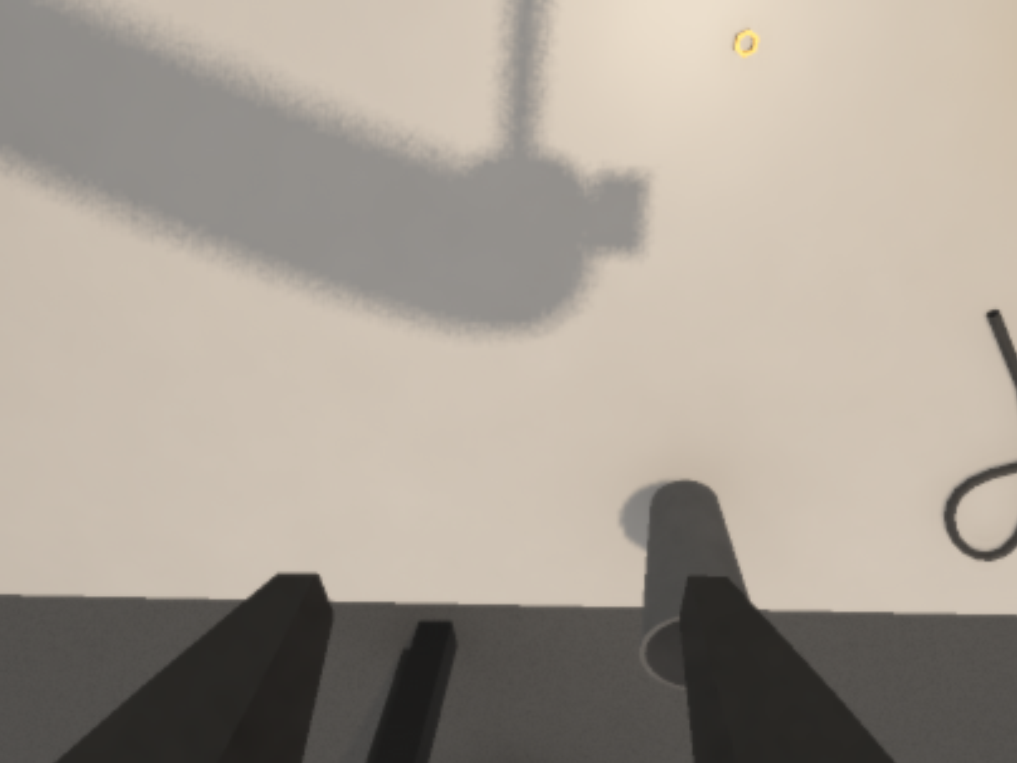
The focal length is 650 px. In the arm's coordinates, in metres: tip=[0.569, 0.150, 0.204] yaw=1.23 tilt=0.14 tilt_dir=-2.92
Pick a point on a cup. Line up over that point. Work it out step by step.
Cup: at (673, 557)
Where the gripper would land: (581, 192)
Offset right in the image ≈ 0.058 m
Offset up in the image ≈ -0.182 m
Image right, in the arm's axes = (cos(yaw), sin(yaw)) = (cos(1.23), sin(1.23)) = (0.334, 0.942)
Image up, in the arm's axes = (-sin(yaw), cos(yaw)) = (-0.942, 0.334)
Move = offset right · image right + offset up · image up = 0.058 · (0.334, 0.942) + (-0.182) · (-0.942, 0.334) = (0.191, -0.006) m
New position = tip + move = (0.569, 0.150) + (0.191, -0.006) = (0.760, 0.144) m
Distance to move = √(0.191² + (-0.006)²) = 0.191 m
Lined up to begin with (within 0.02 m)? 0.191 ≥ 0.02, so no
